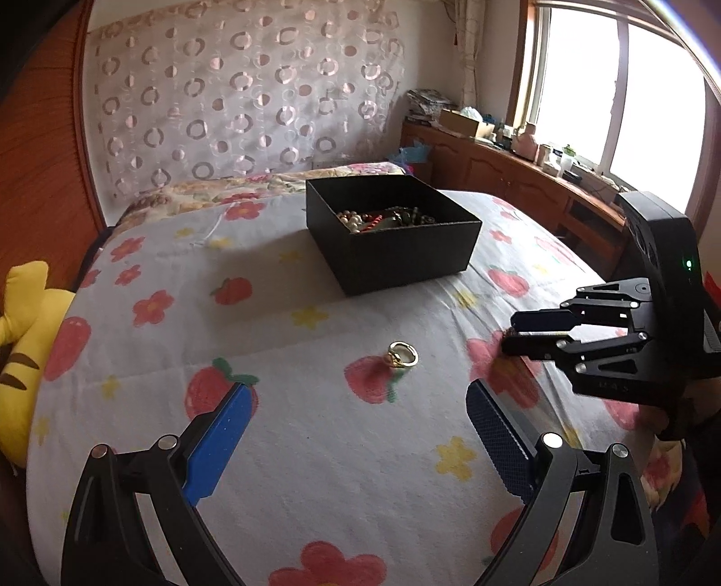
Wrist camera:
Is the flowered bedsheet at pixel [316, 473] less than 0.3 metres from the camera? True or false?
=> true
Along the viewing direction, how far away is the patterned curtain at pixel [248, 90]? (Unit: meters)
=> 1.323 metres
Which is farther away in this picture, the black open box at pixel [397, 262] or the wooden cabinet at pixel [518, 167]?
=> the wooden cabinet
Tell me the distance between the camera and the spot at [129, 242]. (Unit: meters)
=> 0.264 metres
